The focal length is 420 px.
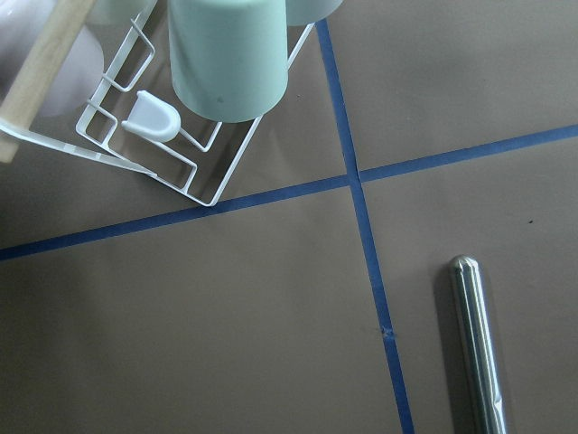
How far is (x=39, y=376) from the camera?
363 millimetres

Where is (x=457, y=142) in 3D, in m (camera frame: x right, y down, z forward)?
(0.140, -0.064, 0.350)

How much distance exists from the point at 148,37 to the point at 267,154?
0.464ft

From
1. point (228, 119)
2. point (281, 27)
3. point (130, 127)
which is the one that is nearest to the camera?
point (130, 127)

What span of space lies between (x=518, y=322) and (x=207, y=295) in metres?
0.263

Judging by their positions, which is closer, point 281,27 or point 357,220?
point 281,27

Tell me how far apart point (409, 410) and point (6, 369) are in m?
0.349

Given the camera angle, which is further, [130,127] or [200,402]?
[200,402]

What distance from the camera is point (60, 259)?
14.23 inches

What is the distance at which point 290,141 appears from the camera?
35.4 cm

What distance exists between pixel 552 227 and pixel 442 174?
10.1cm

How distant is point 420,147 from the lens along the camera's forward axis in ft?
1.151

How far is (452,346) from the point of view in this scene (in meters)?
0.352

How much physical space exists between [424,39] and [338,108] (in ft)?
0.298

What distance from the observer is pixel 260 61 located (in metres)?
0.230

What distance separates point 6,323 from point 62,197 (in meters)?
0.120

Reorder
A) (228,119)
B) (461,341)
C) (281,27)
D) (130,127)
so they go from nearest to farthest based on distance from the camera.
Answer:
(130,127), (281,27), (228,119), (461,341)

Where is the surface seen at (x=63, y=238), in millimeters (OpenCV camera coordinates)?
(-194, 16, 361)

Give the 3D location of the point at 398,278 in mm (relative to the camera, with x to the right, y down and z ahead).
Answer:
(92, 50, 353)

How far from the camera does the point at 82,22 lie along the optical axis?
0.623ft

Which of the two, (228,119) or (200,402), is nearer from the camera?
(228,119)

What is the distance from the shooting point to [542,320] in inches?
13.76

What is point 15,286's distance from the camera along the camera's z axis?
0.363 meters
